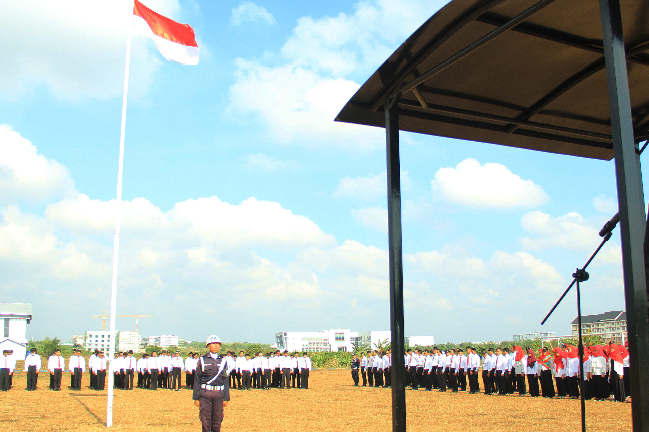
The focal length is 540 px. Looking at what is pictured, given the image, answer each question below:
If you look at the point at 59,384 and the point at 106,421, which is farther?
the point at 59,384

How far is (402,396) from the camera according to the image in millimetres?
4069

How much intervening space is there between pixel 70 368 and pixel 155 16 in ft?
63.9

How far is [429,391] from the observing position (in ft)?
77.9

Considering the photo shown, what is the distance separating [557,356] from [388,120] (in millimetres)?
16651

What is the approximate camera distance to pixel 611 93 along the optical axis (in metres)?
2.72

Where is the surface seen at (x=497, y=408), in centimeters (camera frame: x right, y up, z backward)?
(500, -556, -1555)

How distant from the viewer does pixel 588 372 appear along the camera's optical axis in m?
17.4

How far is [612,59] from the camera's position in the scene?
8.98ft

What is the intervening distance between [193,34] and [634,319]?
13011 mm

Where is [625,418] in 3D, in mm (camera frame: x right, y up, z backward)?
(6914, -4655, -12284)

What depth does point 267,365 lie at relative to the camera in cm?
2769

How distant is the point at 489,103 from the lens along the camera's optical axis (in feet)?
16.2

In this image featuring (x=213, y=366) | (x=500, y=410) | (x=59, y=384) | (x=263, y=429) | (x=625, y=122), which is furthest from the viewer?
(x=59, y=384)

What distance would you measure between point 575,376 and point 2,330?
223 ft

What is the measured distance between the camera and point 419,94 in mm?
4609

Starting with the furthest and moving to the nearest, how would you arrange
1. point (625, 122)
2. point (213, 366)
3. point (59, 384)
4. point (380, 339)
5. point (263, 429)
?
point (380, 339) > point (59, 384) > point (263, 429) > point (213, 366) > point (625, 122)

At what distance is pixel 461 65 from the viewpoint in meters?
4.36

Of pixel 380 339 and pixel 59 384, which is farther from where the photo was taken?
pixel 380 339

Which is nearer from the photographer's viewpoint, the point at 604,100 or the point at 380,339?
the point at 604,100

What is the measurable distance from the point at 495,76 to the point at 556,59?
1.59 feet

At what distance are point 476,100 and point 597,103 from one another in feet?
3.63

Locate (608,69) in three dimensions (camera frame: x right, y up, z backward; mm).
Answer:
(1475, 763, -2780)
